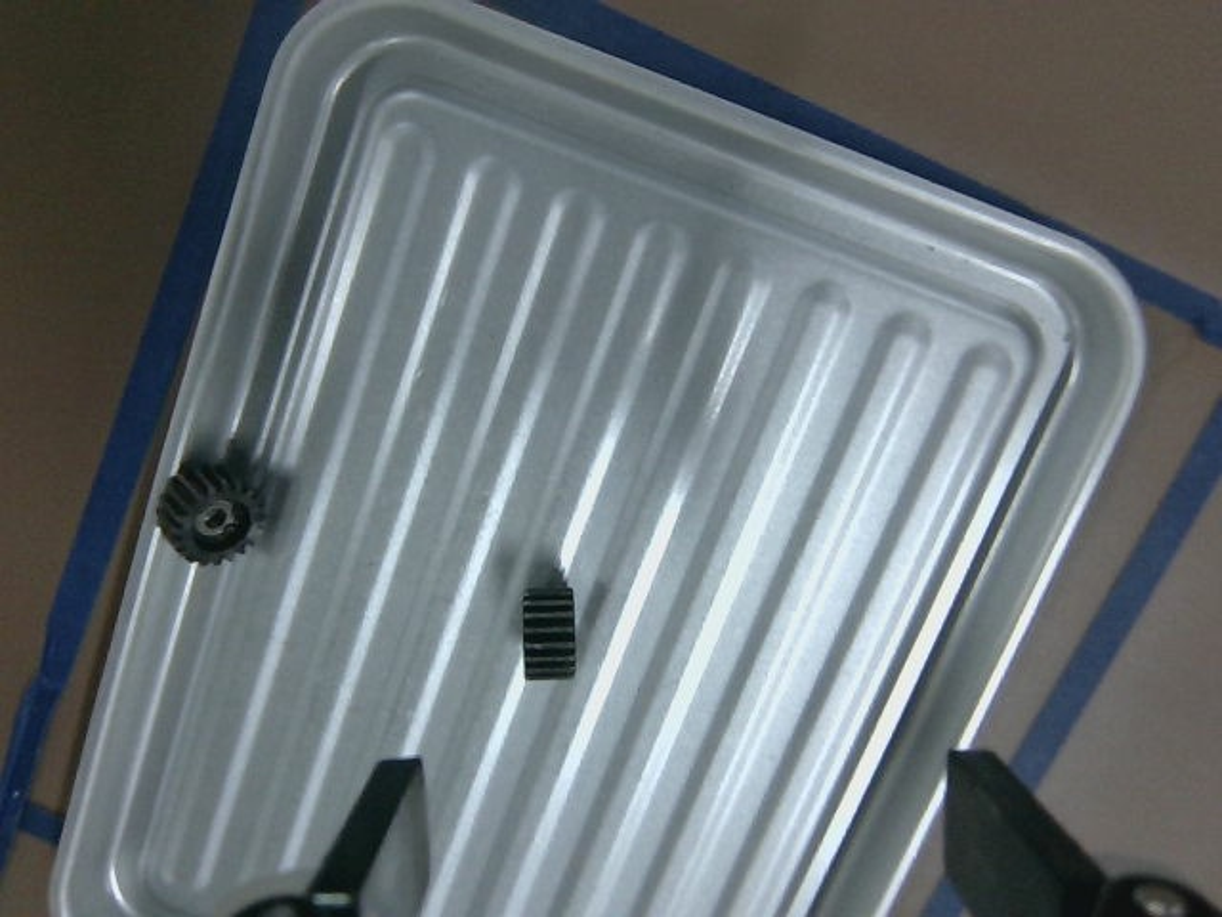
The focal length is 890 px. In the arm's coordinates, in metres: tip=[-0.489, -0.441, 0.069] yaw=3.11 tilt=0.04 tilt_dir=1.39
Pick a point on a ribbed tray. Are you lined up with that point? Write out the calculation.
Ribbed tray: at (1087, 323)
Going straight down, the gripper lands at: (664, 654)
Offset right in the picture ≈ 0.098 m
Offset up in the picture ≈ 0.079 m
Picture right, in the arm's axes = (cos(yaw), sin(yaw)) = (cos(3.11), sin(3.11)) = (-1.000, 0.032)
Picture up, in the arm's axes = (-sin(yaw), cos(yaw)) = (-0.032, -1.000)
Move = offset right × picture right + offset up × picture up = 0.098 × (-1.000, 0.032) + 0.079 × (-0.032, -1.000) = (-0.101, -0.076) m
New position = tip + move = (-0.489, -0.441) + (-0.101, -0.076) = (-0.590, -0.517) m
Length of the move = √((-0.101)² + (-0.076)²) = 0.126 m
Lined up (within 0.02 m)? 0.126 ≥ 0.02, so no
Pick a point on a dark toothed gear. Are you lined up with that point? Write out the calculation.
Dark toothed gear: at (214, 512)
Going straight down, the gripper lands at: (664, 654)
Offset right in the picture ≈ -0.103 m
Offset up in the picture ≈ 0.040 m
Picture right, in the arm's axes = (cos(yaw), sin(yaw)) = (cos(3.11), sin(3.11)) = (-1.000, 0.032)
Picture up, in the arm's axes = (-sin(yaw), cos(yaw)) = (-0.032, -1.000)
Move = offset right × picture right + offset up × picture up = -0.103 × (-1.000, 0.032) + 0.040 × (-0.032, -1.000) = (0.102, -0.043) m
New position = tip + move = (-0.489, -0.441) + (0.102, -0.043) = (-0.387, -0.484) m
Length of the move = √(0.102² + (-0.043)²) = 0.111 m
Lined up (within 0.02 m)? 0.111 ≥ 0.02, so no
